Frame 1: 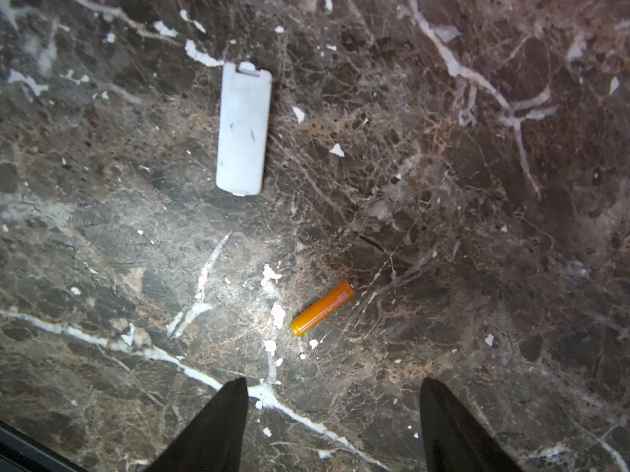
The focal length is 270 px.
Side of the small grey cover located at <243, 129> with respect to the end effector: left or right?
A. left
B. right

A. left

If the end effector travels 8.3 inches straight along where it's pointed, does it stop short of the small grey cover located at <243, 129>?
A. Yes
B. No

B. No

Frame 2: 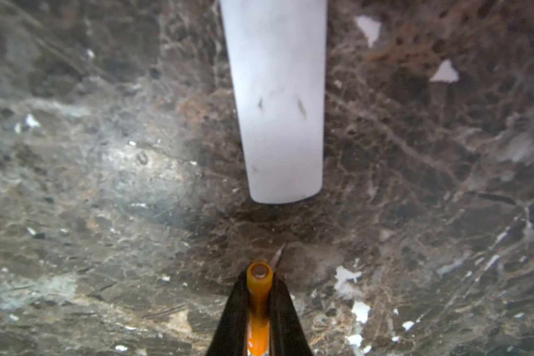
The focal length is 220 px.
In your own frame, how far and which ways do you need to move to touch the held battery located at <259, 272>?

right: 0.1 inches, then up: 0.5 inches, then back: 0.0 inches

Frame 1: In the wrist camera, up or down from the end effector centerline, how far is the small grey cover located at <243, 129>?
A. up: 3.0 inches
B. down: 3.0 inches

A. up: 3.0 inches

